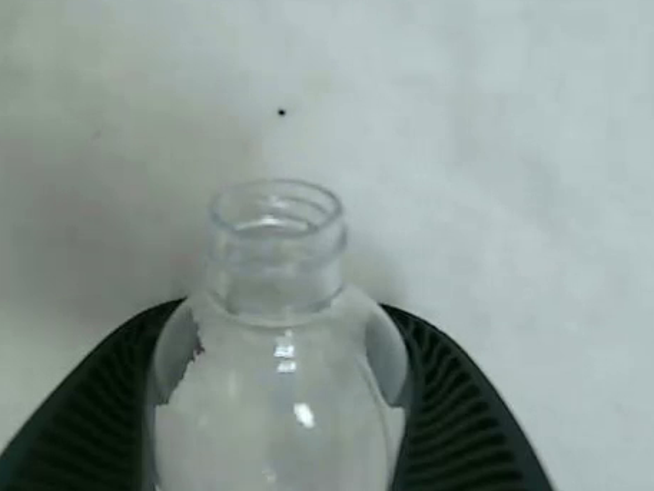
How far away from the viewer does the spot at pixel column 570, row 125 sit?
about 0.11 meters
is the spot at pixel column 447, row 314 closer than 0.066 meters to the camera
no
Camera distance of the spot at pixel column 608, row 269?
about 0.12 meters
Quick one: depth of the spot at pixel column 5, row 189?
about 0.11 meters
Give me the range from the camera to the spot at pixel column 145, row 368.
about 0.11 meters
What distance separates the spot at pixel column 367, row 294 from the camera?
about 0.12 meters
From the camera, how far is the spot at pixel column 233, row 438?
about 0.13 meters
